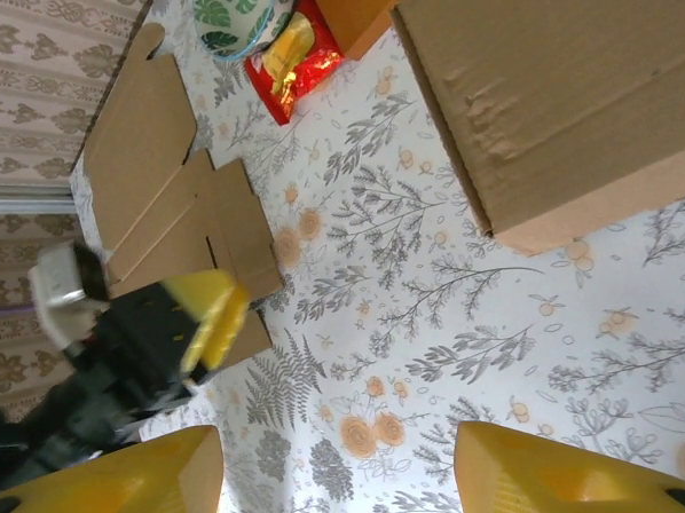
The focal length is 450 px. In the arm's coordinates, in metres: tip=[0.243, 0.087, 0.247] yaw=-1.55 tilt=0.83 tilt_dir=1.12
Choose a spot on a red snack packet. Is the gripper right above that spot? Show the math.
Red snack packet: pixel (305, 54)
Spot straight below the gripper: (614, 302)
Gap right in the picture ≈ -0.227 m
Gap up in the picture ≈ 0.195 m
Picture right, in the arm's axes = (cos(yaw), sin(yaw)) = (cos(-1.55), sin(-1.55)) = (0.021, -1.000)
Picture up, in the arm's axes = (-sin(yaw), cos(yaw)) = (1.000, 0.021)
Move = gap right · picture right + gap up · picture up = -0.227 · (0.021, -1.000) + 0.195 · (1.000, 0.021) = (0.190, 0.231) m
Goal = tip + move = (0.243, 0.087) + (0.190, 0.231) = (0.433, 0.318) m
Length of the move = √(0.190² + 0.231²) = 0.299 m
Lined up (within 0.02 m)? 0.299 ≥ 0.02, so no
